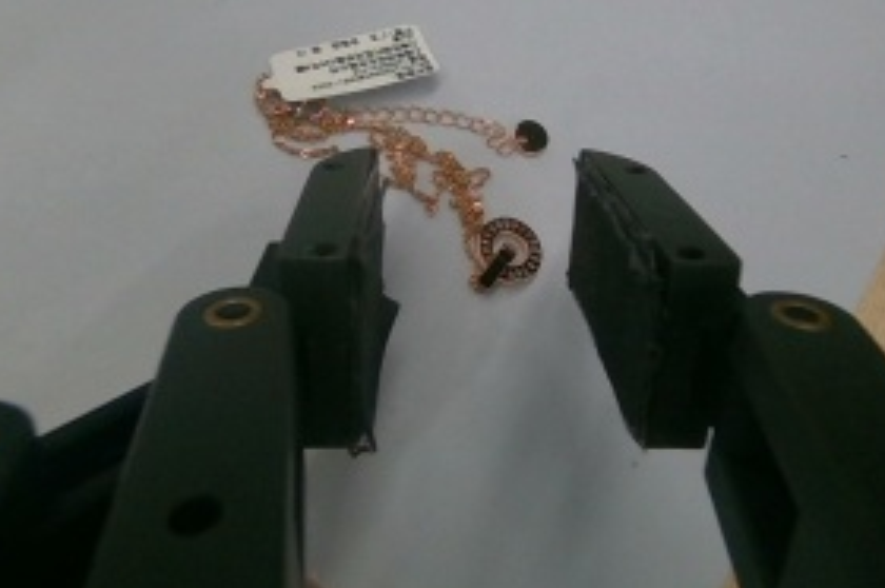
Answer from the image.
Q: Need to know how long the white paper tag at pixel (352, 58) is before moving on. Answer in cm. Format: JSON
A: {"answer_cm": 3.2}
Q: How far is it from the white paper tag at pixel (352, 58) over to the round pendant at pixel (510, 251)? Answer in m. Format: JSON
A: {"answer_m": 0.049}
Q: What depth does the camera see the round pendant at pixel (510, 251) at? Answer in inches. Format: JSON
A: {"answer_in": 5.0}
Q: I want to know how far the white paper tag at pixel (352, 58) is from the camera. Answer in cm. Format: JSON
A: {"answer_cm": 13.6}
